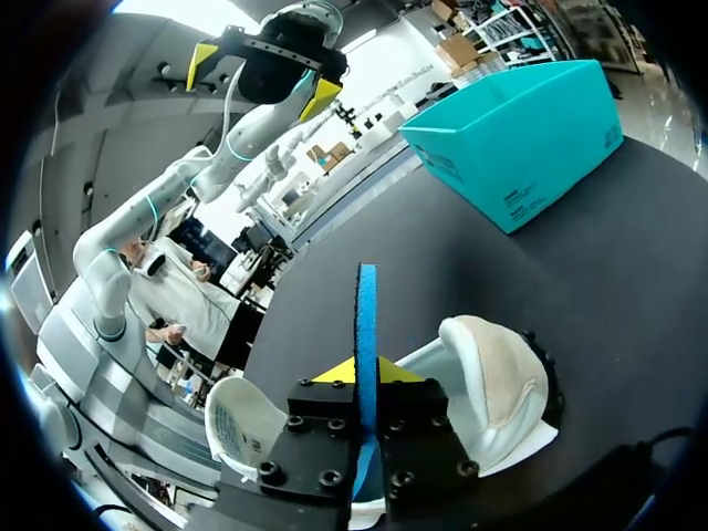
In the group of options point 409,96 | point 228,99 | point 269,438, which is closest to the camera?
point 269,438

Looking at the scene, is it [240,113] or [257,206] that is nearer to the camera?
[257,206]

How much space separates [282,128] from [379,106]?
12.199ft

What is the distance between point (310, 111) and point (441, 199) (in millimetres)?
336

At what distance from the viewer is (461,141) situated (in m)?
0.183

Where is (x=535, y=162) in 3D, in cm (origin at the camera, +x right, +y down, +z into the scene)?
(18.3, -12.2, 18.6)

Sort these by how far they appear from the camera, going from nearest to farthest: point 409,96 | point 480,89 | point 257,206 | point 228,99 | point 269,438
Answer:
1. point 269,438
2. point 228,99
3. point 480,89
4. point 257,206
5. point 409,96

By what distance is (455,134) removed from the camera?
0.183 metres

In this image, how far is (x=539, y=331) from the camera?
15.3 cm

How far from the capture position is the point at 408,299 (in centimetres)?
29.9

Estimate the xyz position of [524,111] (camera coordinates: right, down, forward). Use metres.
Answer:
(0.157, -0.164, 0.153)

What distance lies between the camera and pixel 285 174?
61.20 inches

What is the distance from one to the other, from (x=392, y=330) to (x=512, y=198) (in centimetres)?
21.4

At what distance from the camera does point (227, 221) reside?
4.769 m

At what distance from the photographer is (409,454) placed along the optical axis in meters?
0.052

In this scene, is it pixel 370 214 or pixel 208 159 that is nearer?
pixel 208 159

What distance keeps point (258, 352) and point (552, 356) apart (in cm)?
62.7

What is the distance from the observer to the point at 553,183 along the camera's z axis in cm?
19.9

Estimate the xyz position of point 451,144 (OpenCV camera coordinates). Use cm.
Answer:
(9.0, -14.0, 21.4)

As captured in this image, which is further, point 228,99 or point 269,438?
point 228,99

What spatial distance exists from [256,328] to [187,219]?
6.613 ft

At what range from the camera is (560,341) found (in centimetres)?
13.4

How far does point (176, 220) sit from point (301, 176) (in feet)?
9.561
